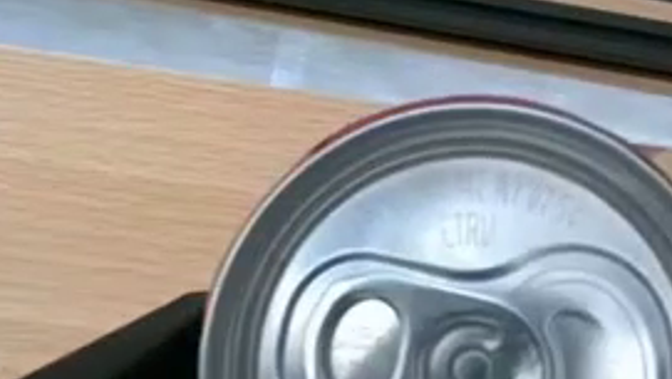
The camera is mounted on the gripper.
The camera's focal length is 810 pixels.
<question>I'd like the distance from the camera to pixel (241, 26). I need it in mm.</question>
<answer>382 millimetres</answer>
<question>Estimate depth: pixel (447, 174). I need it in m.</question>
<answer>0.093 metres</answer>
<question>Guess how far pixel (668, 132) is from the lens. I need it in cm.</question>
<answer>33.7 centimetres</answer>
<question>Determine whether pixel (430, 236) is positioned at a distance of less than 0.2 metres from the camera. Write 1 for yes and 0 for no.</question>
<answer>1</answer>
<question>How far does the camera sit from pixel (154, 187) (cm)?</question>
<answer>21.4 centimetres</answer>
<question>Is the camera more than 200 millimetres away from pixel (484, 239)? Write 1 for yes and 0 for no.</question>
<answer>0</answer>
